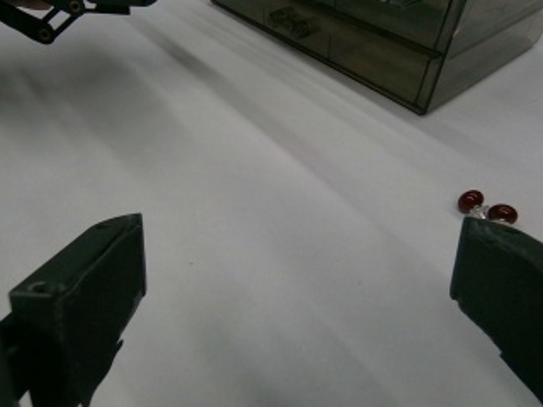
- The spot at (90, 53): more than 20 centimetres from the lens or not?
(A) Yes
(B) No
- A
- Okay, how far behind the spot at (494, 50) does the spot at (126, 34) sit?
(A) 7.6 centimetres
(B) 3.7 centimetres
- A
- What depth would a depth sensor at the camera report for the spot at (192, 39)?
(A) 29.3 centimetres
(B) 60.6 centimetres
- A
- Can you tell me whether the spot at (61, 38) or the spot at (143, 329) is closer to the camera?
(A) the spot at (61, 38)
(B) the spot at (143, 329)
- B
- How far into the scene is the spot at (165, 250), counting from the camera?
(A) 8.9 centimetres
(B) 16.3 centimetres
- B
